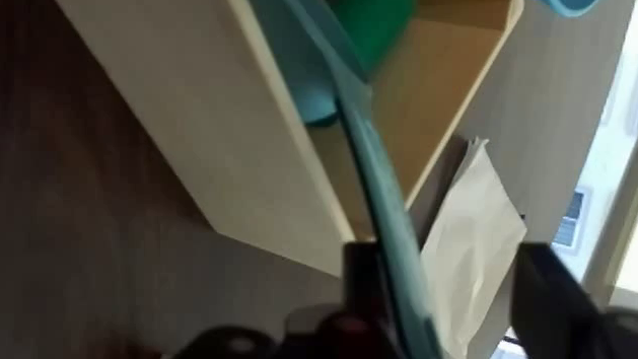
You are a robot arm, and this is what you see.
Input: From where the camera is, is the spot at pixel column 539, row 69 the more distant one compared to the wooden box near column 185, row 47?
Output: yep
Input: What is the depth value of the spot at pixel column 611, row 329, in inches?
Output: 5.0 in
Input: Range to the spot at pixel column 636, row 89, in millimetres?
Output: 1196 mm
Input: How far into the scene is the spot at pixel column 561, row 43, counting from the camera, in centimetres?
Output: 54.9 cm
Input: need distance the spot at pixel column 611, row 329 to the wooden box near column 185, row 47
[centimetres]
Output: 10.7 cm
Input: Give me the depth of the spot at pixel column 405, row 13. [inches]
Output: 10.8 in
